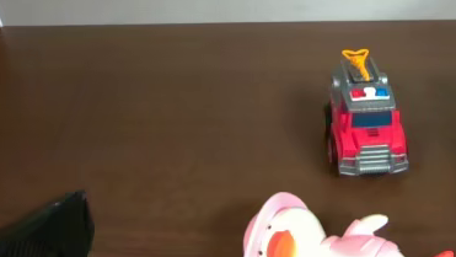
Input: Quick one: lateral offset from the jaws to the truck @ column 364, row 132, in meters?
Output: right: 0.067 m
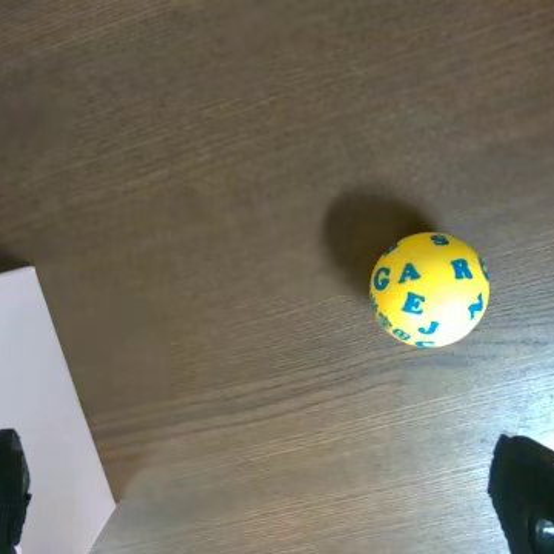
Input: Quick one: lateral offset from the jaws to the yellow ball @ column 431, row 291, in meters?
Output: right: 0.086 m
